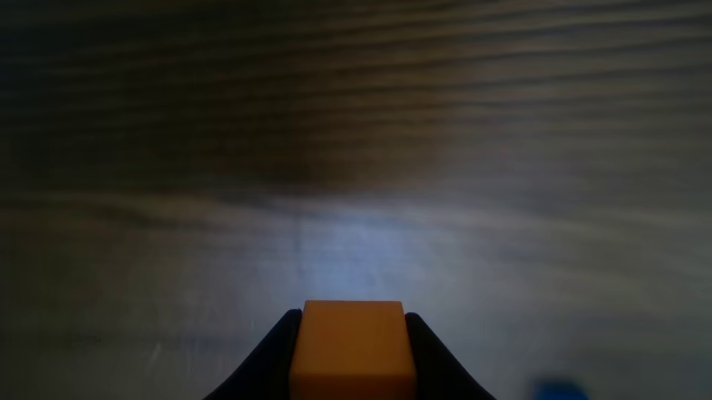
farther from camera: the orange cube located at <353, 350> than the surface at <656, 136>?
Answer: No
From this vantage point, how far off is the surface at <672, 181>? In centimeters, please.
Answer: 16.9 cm
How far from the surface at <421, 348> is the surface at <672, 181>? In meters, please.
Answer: 0.171 m
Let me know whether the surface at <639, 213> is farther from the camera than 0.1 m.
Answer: Yes
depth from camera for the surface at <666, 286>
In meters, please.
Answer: 0.182 m
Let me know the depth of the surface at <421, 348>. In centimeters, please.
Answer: 7.6 cm
